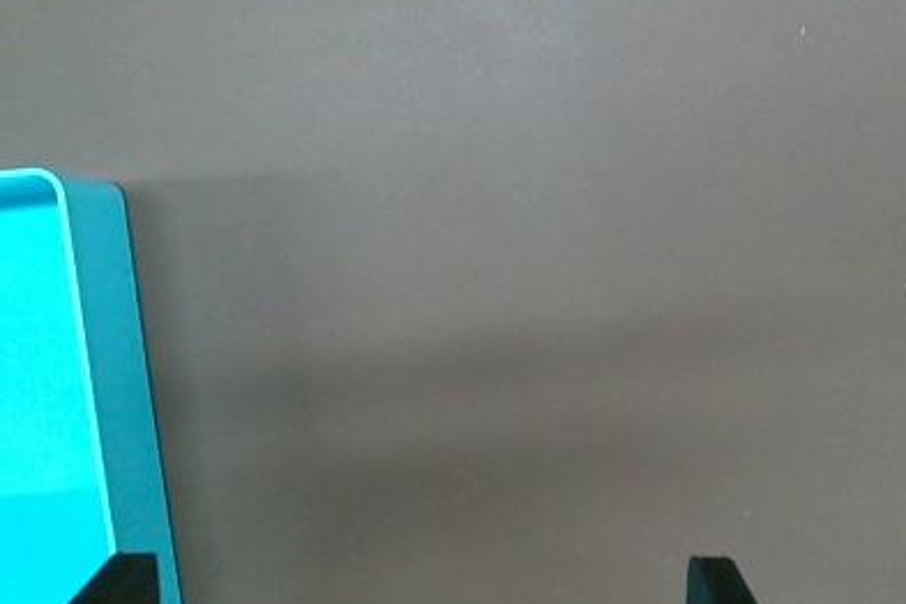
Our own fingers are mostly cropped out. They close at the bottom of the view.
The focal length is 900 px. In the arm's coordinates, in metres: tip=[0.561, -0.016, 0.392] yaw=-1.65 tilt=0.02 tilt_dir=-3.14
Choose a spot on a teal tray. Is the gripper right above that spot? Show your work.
Teal tray: at (121, 370)
Where the gripper would land: (467, 267)
Offset right in the image: about -0.196 m
Offset up in the image: about -0.046 m
Image right, in the arm's axes = (cos(yaw), sin(yaw)) = (cos(-1.65), sin(-1.65)) = (-0.079, -0.997)
Image up, in the arm's axes = (-sin(yaw), cos(yaw)) = (0.997, -0.079)
Move = offset right * image right + offset up * image up = -0.196 * (-0.079, -0.997) + (-0.046) * (0.997, -0.079) = (-0.030, 0.199) m
Goal = tip + move = (0.561, -0.016) + (-0.030, 0.199) = (0.531, 0.183) m
Distance to move = sqrt((-0.030)^2 + 0.199^2) = 0.201 m
Lined up (within 0.02 m)? 0.201 >= 0.02, so no
